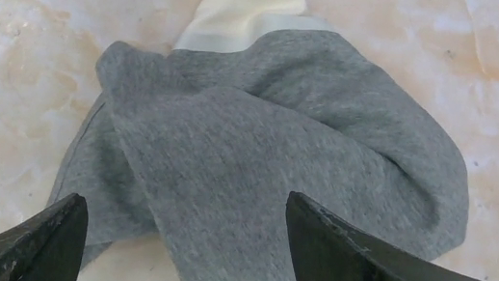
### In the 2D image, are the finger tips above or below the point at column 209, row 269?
above

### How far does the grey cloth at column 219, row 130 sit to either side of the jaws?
right 0.5 inches

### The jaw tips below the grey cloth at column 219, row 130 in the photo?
yes

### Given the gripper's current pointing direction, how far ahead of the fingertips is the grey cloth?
~1.7 inches

